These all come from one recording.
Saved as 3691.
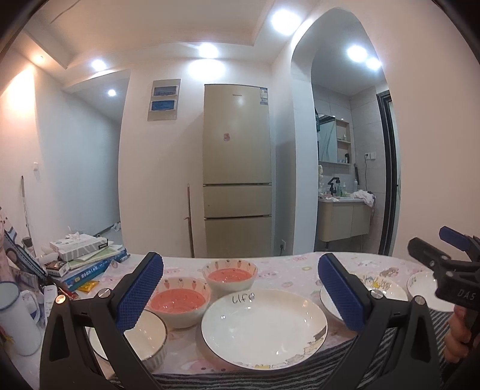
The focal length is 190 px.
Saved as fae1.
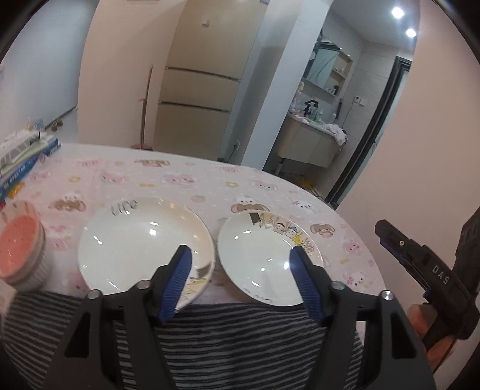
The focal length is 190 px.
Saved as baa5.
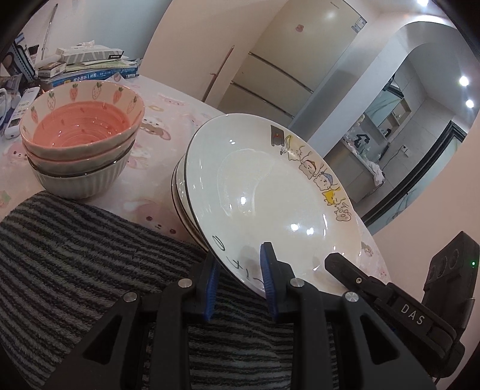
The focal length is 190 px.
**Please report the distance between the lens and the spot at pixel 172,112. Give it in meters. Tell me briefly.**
0.34 m, roughly.

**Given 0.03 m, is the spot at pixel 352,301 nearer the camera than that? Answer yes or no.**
No.

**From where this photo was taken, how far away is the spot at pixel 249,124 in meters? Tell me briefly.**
The spot at pixel 249,124 sits about 0.18 m away.

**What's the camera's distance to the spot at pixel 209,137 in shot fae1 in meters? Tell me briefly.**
About 1.27 m.

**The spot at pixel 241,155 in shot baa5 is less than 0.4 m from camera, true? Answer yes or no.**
Yes.

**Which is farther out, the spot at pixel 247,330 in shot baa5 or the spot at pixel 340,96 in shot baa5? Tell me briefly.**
Looks like the spot at pixel 340,96 in shot baa5.

